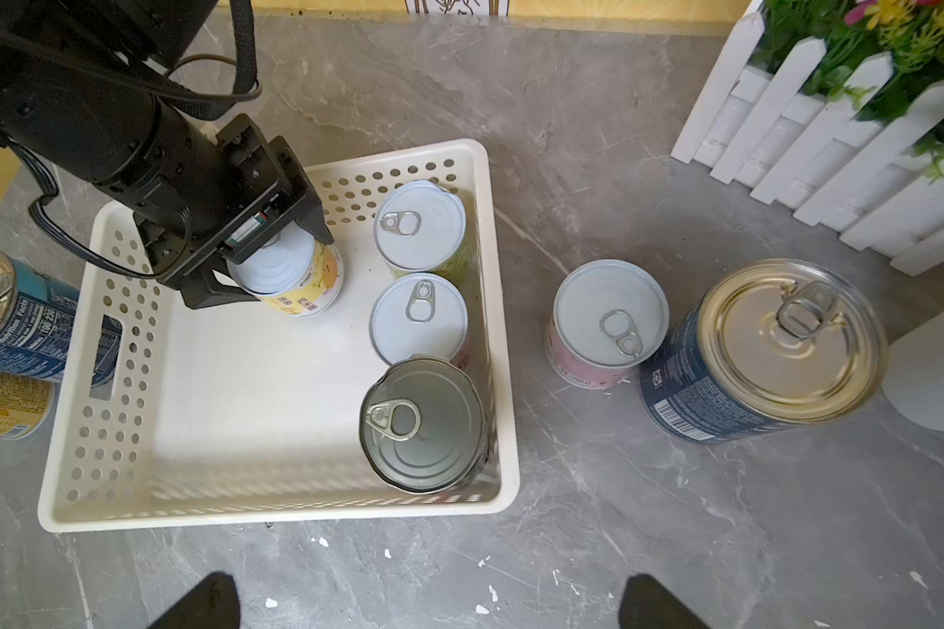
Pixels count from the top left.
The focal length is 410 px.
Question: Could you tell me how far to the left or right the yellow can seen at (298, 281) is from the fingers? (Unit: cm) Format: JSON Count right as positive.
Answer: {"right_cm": -9.5}

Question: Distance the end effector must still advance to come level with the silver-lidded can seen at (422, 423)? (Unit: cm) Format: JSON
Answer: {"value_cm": 13.8}

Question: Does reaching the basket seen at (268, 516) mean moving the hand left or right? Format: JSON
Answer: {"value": "left"}

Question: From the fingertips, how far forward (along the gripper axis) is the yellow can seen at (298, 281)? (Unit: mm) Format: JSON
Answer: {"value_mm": 250}

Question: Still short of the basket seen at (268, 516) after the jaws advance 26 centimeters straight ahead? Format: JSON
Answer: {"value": false}

